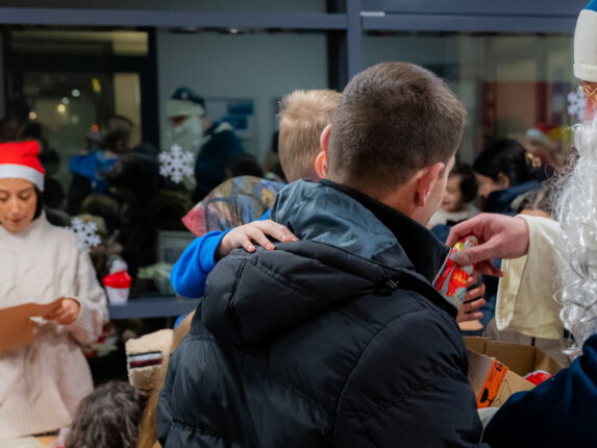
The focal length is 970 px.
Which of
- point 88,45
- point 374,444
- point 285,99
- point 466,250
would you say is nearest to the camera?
point 374,444

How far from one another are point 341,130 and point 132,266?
11.6ft

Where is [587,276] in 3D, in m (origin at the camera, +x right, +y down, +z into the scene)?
(0.62, 0.11, 2.04)

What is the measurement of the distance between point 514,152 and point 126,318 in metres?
2.28

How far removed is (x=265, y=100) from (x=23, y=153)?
1.29m

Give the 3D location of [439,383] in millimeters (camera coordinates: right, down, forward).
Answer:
(223, 254, 1519)

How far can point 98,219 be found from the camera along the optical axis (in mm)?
5011

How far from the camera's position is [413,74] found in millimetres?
1679

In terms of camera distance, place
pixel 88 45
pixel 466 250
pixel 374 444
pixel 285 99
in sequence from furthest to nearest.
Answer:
pixel 88 45
pixel 285 99
pixel 466 250
pixel 374 444

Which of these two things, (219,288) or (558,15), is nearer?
(219,288)

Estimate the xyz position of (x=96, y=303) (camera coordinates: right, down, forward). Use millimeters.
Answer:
(-985, 390, 4742)

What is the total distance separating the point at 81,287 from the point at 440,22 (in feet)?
7.71

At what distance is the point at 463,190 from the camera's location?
5.26 metres

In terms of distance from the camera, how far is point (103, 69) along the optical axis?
4986mm

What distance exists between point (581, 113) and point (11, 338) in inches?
131

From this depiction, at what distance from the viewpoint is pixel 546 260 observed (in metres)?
2.42

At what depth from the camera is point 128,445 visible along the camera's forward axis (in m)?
3.07

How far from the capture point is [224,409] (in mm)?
1667

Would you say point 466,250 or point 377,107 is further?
point 466,250

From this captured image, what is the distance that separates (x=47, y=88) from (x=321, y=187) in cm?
354

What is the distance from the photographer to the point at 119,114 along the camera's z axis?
16.5 feet

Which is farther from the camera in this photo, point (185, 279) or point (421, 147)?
point (185, 279)

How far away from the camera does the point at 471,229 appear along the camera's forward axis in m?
2.41
